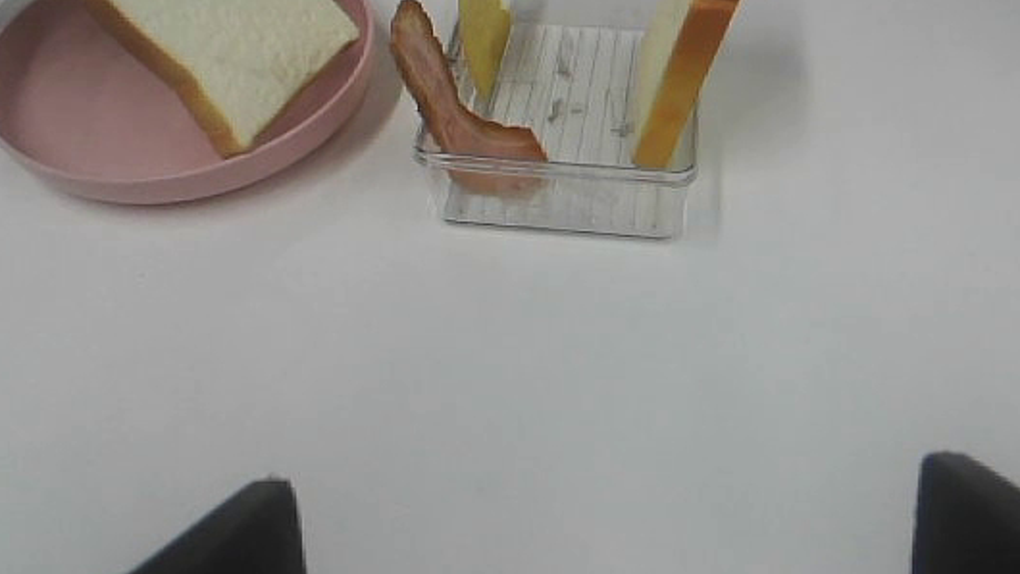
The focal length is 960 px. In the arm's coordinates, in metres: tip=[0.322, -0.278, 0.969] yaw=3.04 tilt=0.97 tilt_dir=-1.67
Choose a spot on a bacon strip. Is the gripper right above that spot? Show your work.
Bacon strip: at (455, 126)
Going straight down, the gripper lands: below the picture
Gap right in the picture ~ -0.060 m
Gap up in the picture ~ 0.280 m
Picture right, in the arm's axes = (cos(yaw), sin(yaw)) = (cos(3.04), sin(3.04)) = (-0.995, 0.101)
Picture up, in the arm's axes = (-sin(yaw), cos(yaw)) = (-0.101, -0.995)
Move = gap right * picture right + gap up * picture up = -0.060 * (-0.995, 0.101) + 0.280 * (-0.101, -0.995) = (0.031, -0.285) m
Target = tip + move = (0.322, -0.278) + (0.031, -0.285) = (0.353, -0.563) m
Distance to move = sqrt(0.031**2 + (-0.285)**2) = 0.287 m
Lined up (within 0.02 m)? 0.287 >= 0.02, so no
